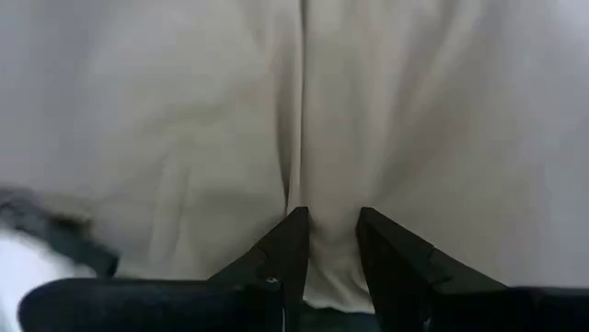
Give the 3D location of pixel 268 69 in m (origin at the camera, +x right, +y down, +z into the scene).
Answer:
(-0.011, -0.038, 0.115)

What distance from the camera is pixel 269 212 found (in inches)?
4.45

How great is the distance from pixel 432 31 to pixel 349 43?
0.03 meters

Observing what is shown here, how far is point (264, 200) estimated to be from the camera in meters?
0.11

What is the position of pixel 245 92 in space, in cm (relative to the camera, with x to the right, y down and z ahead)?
(-2.0, -2.9, 11.4)

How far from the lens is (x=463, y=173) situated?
0.381 ft

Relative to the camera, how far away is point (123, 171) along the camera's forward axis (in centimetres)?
11.1

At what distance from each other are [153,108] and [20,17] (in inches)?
2.22

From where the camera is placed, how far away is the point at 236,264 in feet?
0.21

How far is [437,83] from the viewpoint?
0.12 metres

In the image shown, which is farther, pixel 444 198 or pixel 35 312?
pixel 444 198

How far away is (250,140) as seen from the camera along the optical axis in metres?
0.11

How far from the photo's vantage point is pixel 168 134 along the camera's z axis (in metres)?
0.11

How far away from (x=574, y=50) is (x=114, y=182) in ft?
0.61

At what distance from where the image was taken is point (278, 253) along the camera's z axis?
0.07 meters

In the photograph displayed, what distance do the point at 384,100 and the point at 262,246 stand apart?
75 millimetres

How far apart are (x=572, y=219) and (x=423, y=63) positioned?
3.37 inches

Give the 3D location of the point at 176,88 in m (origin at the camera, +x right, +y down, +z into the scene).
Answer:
(-0.046, -0.030, 0.112)

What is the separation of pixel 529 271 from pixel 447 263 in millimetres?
81

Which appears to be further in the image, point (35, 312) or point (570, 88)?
point (570, 88)
